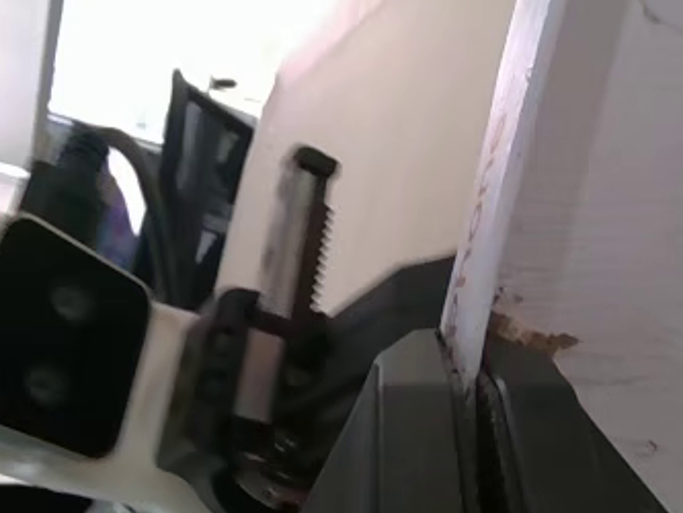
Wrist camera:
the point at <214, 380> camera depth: 17.4 centimetres
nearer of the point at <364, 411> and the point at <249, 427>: the point at <364, 411>
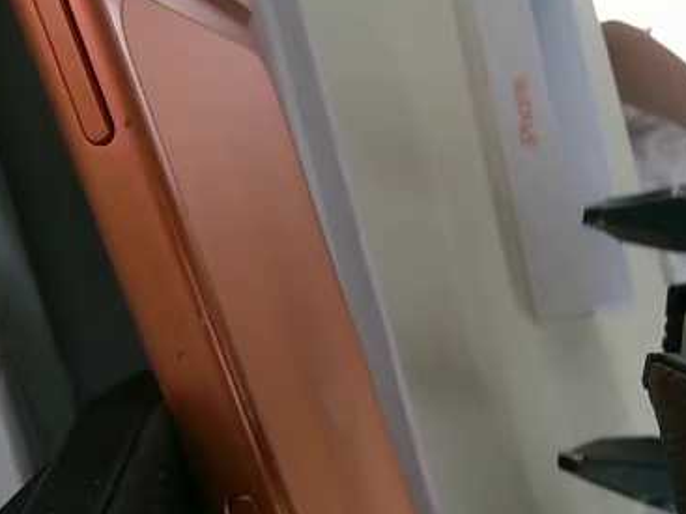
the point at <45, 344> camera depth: 9.8 centimetres
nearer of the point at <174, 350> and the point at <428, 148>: the point at <174, 350>
